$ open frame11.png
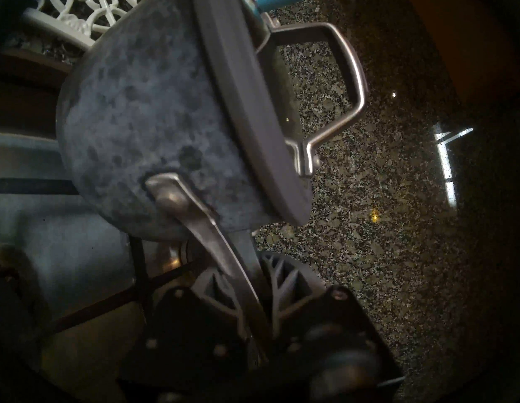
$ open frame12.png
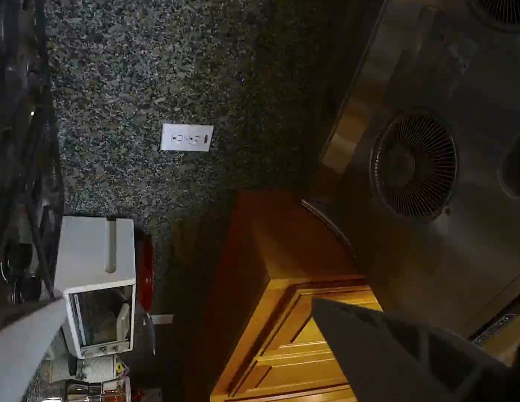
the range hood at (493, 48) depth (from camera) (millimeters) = 529
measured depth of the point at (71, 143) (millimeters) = 705
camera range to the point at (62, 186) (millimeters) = 679
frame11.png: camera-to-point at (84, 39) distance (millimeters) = 117
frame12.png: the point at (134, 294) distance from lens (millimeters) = 804
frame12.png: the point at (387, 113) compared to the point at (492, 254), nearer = point at (492, 254)
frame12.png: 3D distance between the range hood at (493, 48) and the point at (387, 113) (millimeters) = 240
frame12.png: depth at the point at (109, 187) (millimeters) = 816
